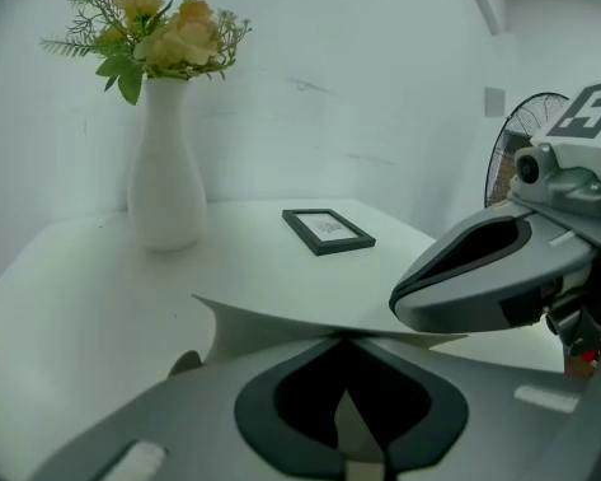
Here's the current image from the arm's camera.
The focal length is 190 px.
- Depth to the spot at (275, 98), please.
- approximately 14.7 in
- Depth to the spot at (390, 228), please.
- approximately 15.8 in
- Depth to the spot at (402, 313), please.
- approximately 3.5 in
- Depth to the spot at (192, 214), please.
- approximately 9.3 in
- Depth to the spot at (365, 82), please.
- approximately 17.0 in
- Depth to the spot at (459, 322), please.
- approximately 2.5 in
